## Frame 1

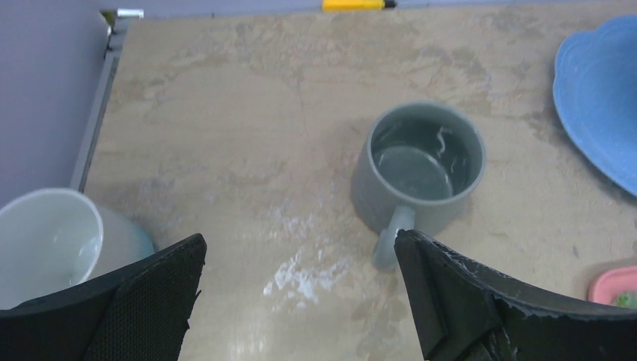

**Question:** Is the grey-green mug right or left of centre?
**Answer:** Right

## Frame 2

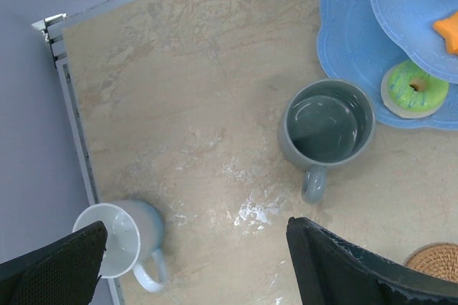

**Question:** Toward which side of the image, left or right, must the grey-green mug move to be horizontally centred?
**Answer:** Left

